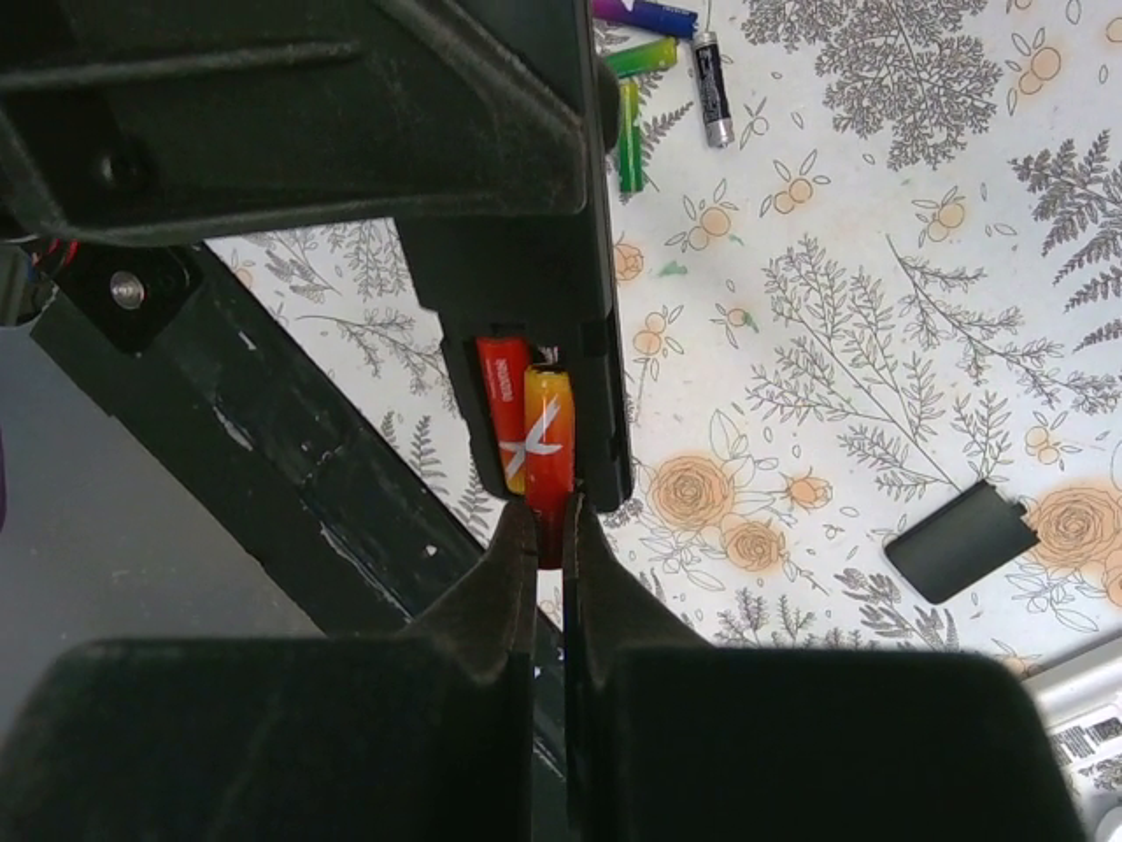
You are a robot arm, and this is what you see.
* **the small black rectangular cover longest visible dimension:** 6.0cm
* **the remote control z-depth:** 12.1cm
* **line length the remote control at pixel (525, 281) to the small black rectangular cover at pixel (956, 541):** 28.1cm
